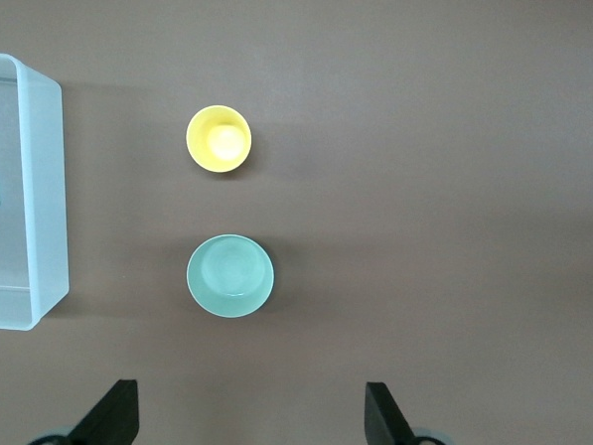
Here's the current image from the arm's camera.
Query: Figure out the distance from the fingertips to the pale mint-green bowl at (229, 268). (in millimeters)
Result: 420 mm
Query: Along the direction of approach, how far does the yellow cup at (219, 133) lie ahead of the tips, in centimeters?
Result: 38.3 cm
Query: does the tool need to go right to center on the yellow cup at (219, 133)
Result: no
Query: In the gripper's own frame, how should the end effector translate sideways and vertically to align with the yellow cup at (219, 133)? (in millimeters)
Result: 72 mm to the left, then 180 mm up
